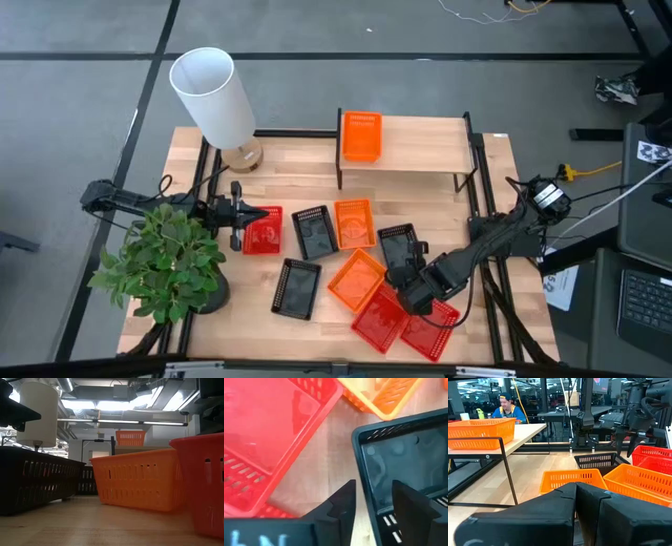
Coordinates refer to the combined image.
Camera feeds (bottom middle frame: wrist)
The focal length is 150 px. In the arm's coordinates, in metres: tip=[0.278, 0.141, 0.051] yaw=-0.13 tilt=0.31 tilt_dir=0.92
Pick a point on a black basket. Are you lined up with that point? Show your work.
Black basket: pixel (431, 469)
Going straight down, the gripper lands at: (358, 475)
Error right in the picture ≈ 0.092 m
Error up in the picture ≈ 0.006 m
Picture right, in the arm's axes = (cos(yaw), sin(yaw)) = (cos(-0.13), sin(-0.13)) = (0.992, -0.130)
Picture up, in the arm's axes = (-sin(yaw), cos(yaw)) = (0.130, 0.992)
Move = error right × picture right + error up × picture up = 0.092 × (0.992, -0.130) + 0.006 × (0.130, 0.992) = (0.092, -0.006) m
Target = tip + move = (0.278, 0.141) + (0.092, -0.006) = (0.370, 0.135) m
Distance to move = √(0.092² + (-0.006)²) = 0.092 m
Lined up (within 0.02 m)? 0.092 ≥ 0.02, so no
